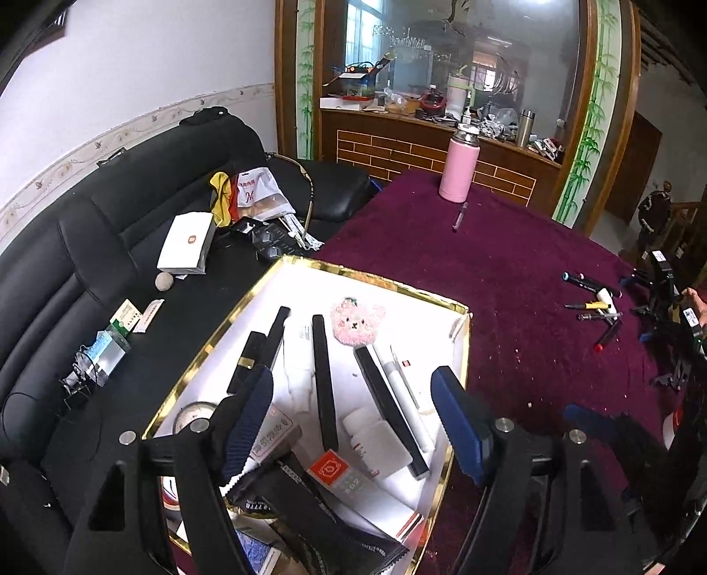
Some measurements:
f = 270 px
farther item, the white pen at (400, 389) vs the purple tablecloth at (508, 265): the purple tablecloth
distance the purple tablecloth to the single pen at (460, 215): 15.4 cm
the pink bottle at (459, 165) to the pink plush at (357, 325) straight line: 44.5 cm
distant one of the pink bottle, the black sticks: the pink bottle
sensor-to-single pen at (460, 215) distance: 50.8 cm
